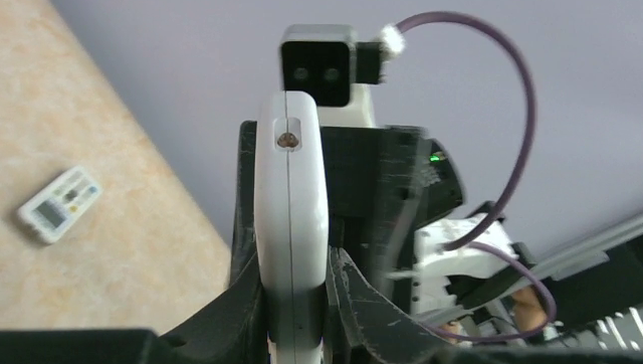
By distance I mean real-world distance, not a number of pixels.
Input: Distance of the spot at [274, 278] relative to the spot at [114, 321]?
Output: approx. 18.1 in
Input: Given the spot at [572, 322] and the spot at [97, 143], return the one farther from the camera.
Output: the spot at [572, 322]
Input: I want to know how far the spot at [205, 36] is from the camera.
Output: approx. 31.1 in
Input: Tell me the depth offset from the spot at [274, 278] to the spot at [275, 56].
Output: approx. 26.9 in
